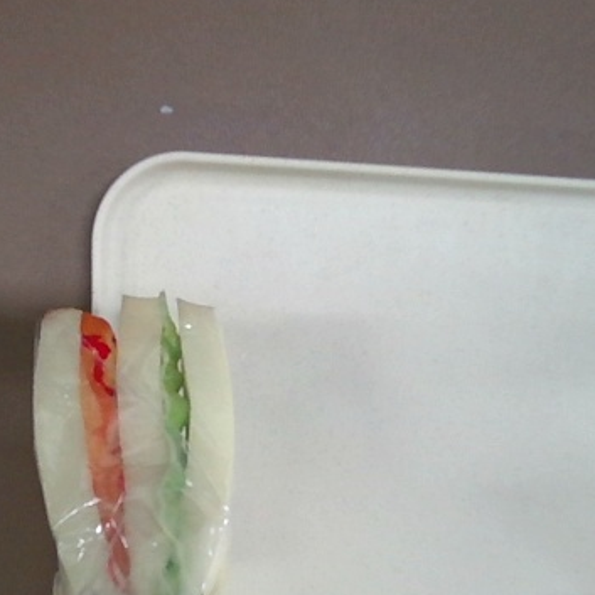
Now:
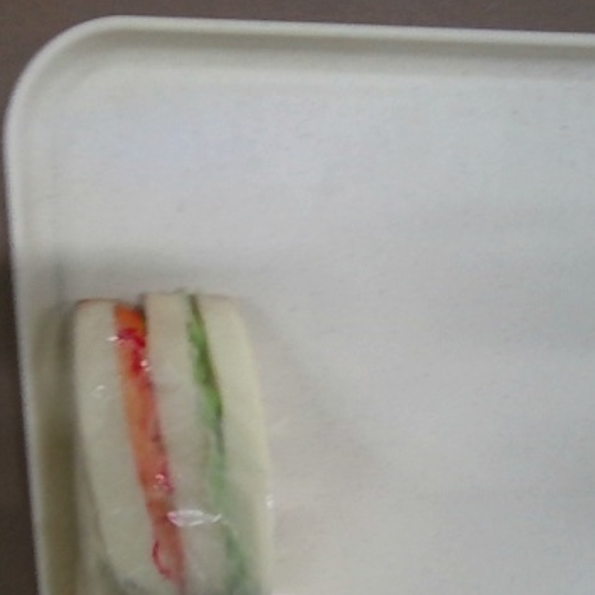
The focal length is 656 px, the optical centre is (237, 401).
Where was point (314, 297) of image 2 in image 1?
[313, 354]
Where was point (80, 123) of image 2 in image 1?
[146, 223]
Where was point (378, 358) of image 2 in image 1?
[360, 401]
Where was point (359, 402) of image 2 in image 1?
[345, 434]
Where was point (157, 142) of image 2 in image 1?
[202, 238]
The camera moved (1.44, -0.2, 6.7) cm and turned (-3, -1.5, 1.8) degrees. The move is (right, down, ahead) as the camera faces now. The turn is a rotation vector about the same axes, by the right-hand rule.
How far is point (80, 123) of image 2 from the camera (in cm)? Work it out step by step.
In image 1: (146, 223)
Lens distortion: small
With the camera's turn undone = (146, 223) rotated by (3, 1.5, -1.8) degrees = (156, 189)
Parallax in x = 156 - 80 = 76 px
Pixels from centre = 156 - 237 = -81 px
Depth = (focal length × move right - pixels from centre × move ahead) / parallax = (656 × 1.44 - (-81) × 6.7) / 76 = (944.64 - (-542.7)) / 76 = 1487.34 / 76 = 19.6 cm
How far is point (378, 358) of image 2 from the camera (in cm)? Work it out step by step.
In image 1: (360, 401)
Lens distortion: small
With the camera's turn undone = (360, 401) rotated by (3, 1.5, -1.8) degrees = (377, 362)
Parallax in y = 362 - 358 = 4 px, too small to triangulate
Depth ≈ 22.1 cm
